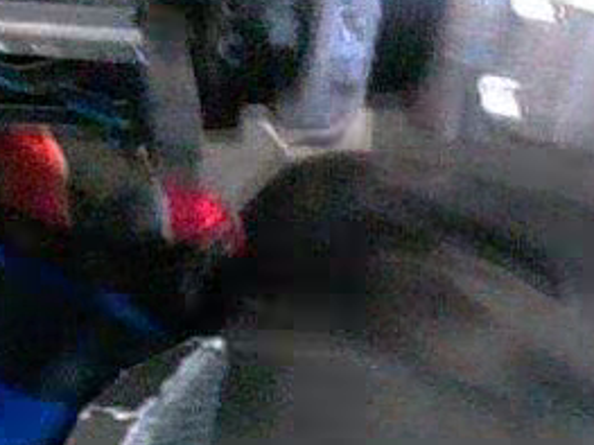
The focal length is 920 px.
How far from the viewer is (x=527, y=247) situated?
0.755 feet

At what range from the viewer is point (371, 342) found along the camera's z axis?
201mm

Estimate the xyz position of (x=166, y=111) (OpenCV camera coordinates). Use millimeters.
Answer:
(-21, -18, 148)

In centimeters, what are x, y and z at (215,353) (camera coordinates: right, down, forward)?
(-0.9, 1.5, 10.4)

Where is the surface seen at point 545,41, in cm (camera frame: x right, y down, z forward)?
(4.8, -3.5, 17.3)

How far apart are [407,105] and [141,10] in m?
0.07

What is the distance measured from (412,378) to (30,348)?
79 millimetres

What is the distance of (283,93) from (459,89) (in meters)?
0.04

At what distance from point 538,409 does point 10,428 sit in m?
0.11

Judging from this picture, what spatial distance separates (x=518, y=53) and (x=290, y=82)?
0.05 metres

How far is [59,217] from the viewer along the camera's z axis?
0.594ft

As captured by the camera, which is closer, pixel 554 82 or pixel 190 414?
pixel 190 414

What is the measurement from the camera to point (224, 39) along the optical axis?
0.16m

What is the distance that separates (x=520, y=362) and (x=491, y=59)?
6.6cm

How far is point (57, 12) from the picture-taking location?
137 mm

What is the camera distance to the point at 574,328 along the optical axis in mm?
204

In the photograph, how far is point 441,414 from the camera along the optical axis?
18.4 cm

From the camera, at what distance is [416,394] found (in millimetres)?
187

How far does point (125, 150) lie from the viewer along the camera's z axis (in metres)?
0.16
